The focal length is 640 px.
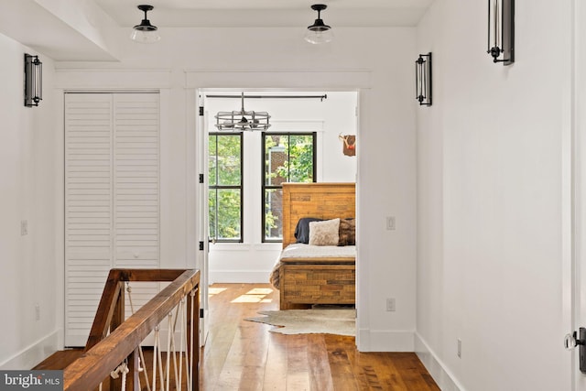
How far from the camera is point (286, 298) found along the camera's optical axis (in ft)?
23.0

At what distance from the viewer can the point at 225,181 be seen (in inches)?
360

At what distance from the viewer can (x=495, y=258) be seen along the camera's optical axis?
309 cm

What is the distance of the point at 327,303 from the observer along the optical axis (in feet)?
22.9

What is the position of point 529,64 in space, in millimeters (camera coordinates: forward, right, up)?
(2625, 976, 540)

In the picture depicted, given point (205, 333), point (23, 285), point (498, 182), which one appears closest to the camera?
point (498, 182)

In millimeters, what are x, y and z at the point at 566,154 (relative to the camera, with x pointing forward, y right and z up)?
(2242, 963, 145)

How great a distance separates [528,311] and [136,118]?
3.63 m

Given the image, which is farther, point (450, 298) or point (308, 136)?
point (308, 136)

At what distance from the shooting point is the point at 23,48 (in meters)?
4.62

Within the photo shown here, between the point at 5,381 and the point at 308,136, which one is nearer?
the point at 5,381

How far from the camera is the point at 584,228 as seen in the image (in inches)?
82.8

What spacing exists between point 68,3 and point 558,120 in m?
2.99

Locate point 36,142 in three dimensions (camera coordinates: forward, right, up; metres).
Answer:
(4.89, -1.97, 0.41)

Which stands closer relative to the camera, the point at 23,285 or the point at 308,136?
the point at 23,285

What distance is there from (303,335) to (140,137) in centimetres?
228

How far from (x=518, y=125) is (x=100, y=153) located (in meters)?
3.58

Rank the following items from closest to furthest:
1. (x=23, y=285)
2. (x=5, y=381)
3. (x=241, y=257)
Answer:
(x=5, y=381) < (x=23, y=285) < (x=241, y=257)

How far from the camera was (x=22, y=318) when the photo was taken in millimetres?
4621

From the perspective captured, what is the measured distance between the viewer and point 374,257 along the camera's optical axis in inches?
206

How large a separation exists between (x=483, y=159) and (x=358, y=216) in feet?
6.82

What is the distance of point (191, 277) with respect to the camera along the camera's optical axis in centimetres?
344

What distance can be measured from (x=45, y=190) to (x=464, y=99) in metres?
3.31
